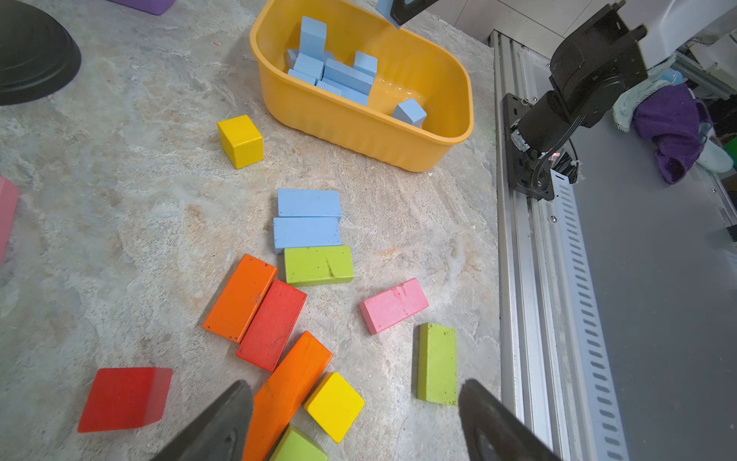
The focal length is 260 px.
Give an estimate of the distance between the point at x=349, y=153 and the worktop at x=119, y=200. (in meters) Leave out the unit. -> 0.210
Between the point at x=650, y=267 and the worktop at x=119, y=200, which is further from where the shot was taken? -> point at x=650, y=267
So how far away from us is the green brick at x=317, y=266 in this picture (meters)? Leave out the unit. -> 0.218
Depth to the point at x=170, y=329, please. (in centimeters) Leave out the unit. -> 18.4
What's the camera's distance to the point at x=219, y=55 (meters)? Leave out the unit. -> 0.295
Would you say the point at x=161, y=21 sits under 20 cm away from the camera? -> No
